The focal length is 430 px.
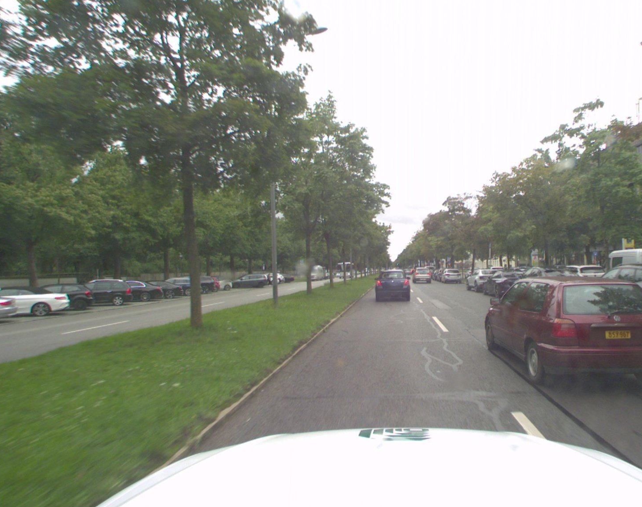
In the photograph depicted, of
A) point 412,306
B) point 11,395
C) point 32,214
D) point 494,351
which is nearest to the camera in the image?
point 11,395

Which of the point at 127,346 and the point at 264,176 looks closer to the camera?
the point at 127,346

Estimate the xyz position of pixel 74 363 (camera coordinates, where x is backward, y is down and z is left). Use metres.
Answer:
(-7.14, 1.65, 3.64)

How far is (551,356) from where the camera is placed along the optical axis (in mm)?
4677

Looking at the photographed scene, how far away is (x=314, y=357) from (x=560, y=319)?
4.25 meters

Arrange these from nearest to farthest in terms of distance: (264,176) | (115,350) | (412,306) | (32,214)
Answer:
(115,350), (264,176), (412,306), (32,214)

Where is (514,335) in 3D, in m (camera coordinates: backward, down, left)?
(-5.91, 1.19, -2.88)

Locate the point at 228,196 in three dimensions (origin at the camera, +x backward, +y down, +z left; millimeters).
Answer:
(-11196, -1369, 2173)

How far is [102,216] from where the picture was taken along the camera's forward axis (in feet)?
99.4

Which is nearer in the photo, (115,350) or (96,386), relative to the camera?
(96,386)

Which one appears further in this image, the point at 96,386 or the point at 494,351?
the point at 494,351

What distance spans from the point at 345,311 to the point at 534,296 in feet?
33.3

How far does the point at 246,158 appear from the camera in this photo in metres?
7.74

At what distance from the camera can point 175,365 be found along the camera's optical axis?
6368 millimetres

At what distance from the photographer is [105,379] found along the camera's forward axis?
5.96 metres

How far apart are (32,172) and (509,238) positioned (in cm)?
2857

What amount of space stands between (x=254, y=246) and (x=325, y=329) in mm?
48424

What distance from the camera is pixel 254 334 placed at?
9329 millimetres

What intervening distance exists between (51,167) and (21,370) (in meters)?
25.5

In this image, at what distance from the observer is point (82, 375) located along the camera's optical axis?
622 centimetres

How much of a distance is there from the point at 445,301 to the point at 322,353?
40.8ft

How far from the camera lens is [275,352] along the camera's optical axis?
284 inches

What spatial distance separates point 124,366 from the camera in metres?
6.71
